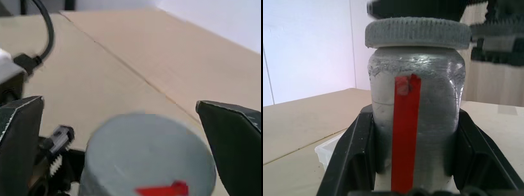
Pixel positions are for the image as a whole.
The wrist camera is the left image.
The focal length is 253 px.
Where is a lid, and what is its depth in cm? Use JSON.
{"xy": [146, 167], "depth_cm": 9.1}
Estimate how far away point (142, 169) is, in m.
0.09
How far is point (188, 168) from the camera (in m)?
0.09
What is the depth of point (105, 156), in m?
0.09
